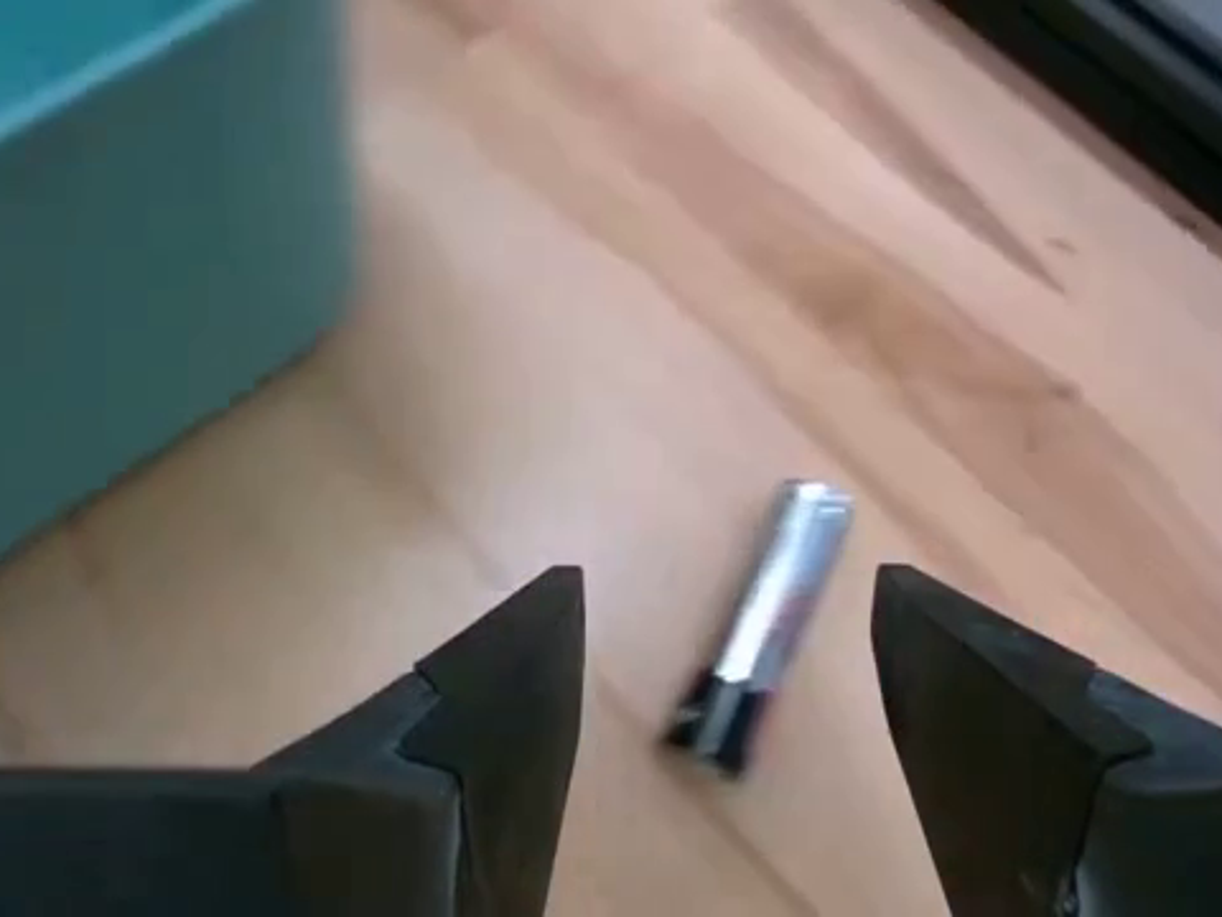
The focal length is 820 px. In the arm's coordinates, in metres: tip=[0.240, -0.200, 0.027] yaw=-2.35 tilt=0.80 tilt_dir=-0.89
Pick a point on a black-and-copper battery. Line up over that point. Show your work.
Black-and-copper battery: at (724, 704)
Where the gripper would land: (691, 653)
Gap right in the image ≈ 0.005 m
Gap up in the image ≈ -0.008 m
Image right, in the arm's axes = (cos(yaw), sin(yaw)) = (cos(-2.35), sin(-2.35)) = (-0.703, -0.711)
Image up, in the arm's axes = (-sin(yaw), cos(yaw)) = (0.711, -0.703)
Move = gap right × image right + gap up × image up = 0.005 × (-0.703, -0.711) + (-0.008) × (0.711, -0.703) = (-0.009, 0.002) m
Target = tip + move = (0.240, -0.200) + (-0.009, 0.002) = (0.231, -0.198) m
Length of the move = √((-0.009)² + 0.002²) = 0.009 m
Lined up to begin with (within 0.02 m)? 0.009 < 0.02, so yes
